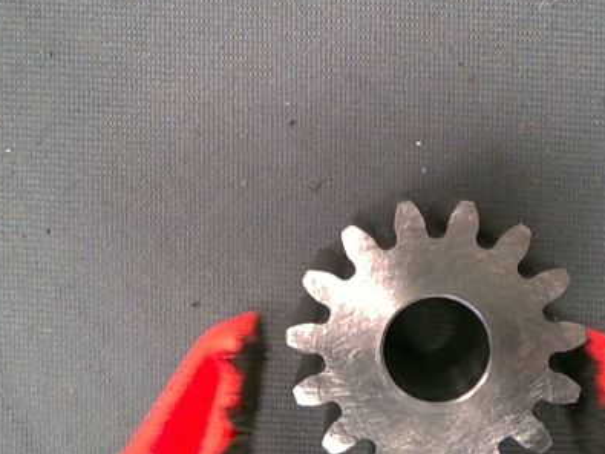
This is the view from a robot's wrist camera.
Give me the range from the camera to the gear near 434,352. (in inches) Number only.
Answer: 3.7
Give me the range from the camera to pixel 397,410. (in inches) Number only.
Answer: 3.4
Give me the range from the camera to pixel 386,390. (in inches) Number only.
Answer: 3.4
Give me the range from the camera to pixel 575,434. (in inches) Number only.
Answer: 3.8
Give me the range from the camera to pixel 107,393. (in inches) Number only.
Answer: 4.4
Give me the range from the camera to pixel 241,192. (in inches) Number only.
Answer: 4.2
